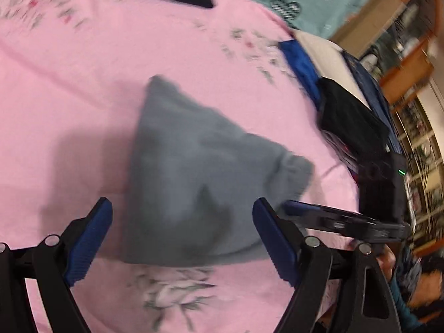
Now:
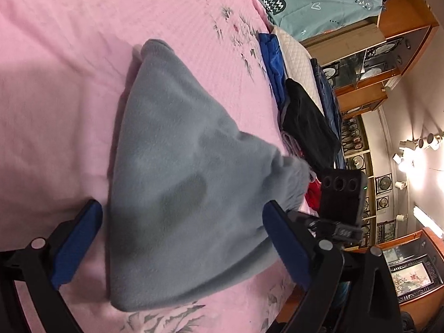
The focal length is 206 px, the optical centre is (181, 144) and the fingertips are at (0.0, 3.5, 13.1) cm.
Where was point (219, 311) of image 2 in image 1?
[234, 296]
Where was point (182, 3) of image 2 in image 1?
[187, 39]
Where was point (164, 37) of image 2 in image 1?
[171, 71]
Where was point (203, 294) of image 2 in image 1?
[214, 274]
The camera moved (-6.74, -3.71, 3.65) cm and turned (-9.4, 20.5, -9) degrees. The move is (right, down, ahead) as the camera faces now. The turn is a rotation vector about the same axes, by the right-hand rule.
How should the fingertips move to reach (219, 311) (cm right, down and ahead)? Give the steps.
Match in image 1: (234, 296)
Lens distortion: large, but it has little effect on this depth
With the camera's turn undone = (234, 296) rotated by (9.4, -20.5, 9) degrees = (138, 248)
Parallax in x = 138 - 219 = -81 px
Pixels from centre = 138 - 181 = -43 px
Depth = (focal length × move right - pixels from centre × move ahead) / parallax = (206 × (-6.74) - (-43) × 3.65) / (-81) = (-1388.44 - (-156.95)) / (-81) = -1231.49 / (-81) = 15.2 cm
Right of the camera ≈ 3.9 cm
Down from the camera ≈ 16.5 cm
Offset = (right, down, depth) - fingertips = (3.9, 16.5, 15.2) - (0.0, 3.5, 13.1) = (3.9, 13.0, 2.1) cm
Between the fingers? no
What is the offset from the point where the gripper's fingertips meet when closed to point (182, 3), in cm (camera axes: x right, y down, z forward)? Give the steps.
Match in image 1: (187, 39)
Lens distortion: large, but it has little effect on this depth
With the camera's turn undone = (187, 39) rotated by (9.4, -20.5, 9) degrees = (130, -18)
Parallax in x = 130 - 182 = -52 px
Pixels from centre = 130 - 181 = -51 px
Depth = (focal length × move right - pixels from centre × move ahead) / parallax = (206 × (-6.74) - (-51) × 3.65) / (-52) = (-1388.44 - (-186.15)) / (-52) = -1202.29 / (-52) = 23.1 cm
Right of the camera ≈ 0.1 cm
Down from the camera ≈ -19.0 cm
Offset = (right, down, depth) - fingertips = (0.1, -19.0, 23.1) - (0.0, 3.5, 13.1) = (0.1, -22.5, 10.0) cm
Between the fingers? no
